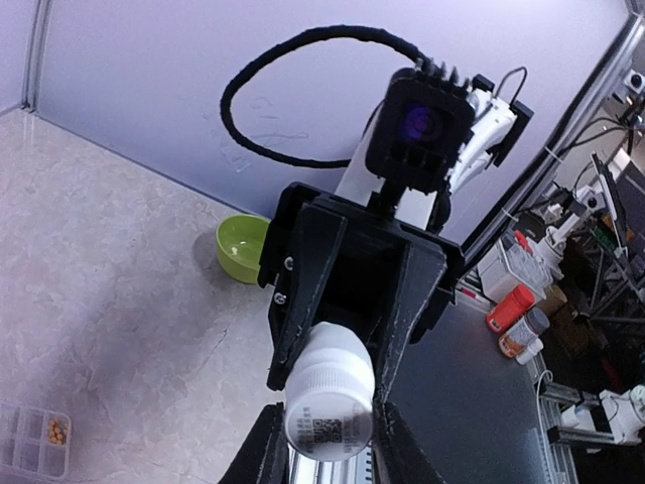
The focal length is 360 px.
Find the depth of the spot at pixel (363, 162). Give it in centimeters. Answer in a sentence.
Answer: From the lens, the spot at pixel (363, 162) is about 17.8 centimeters away.
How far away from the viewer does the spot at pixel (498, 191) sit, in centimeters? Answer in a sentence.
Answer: The camera sees the spot at pixel (498, 191) at a depth of 61.9 centimeters.
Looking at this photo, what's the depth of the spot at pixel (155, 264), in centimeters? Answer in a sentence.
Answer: The spot at pixel (155, 264) is at a depth of 44.0 centimeters.
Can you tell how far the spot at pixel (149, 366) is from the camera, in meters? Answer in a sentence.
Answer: From the lens, the spot at pixel (149, 366) is about 0.337 meters away.
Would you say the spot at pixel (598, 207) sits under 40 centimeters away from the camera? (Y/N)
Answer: N
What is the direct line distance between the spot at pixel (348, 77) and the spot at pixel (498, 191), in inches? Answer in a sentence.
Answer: The real-world distance between the spot at pixel (348, 77) and the spot at pixel (498, 191) is approximately 13.7 inches.
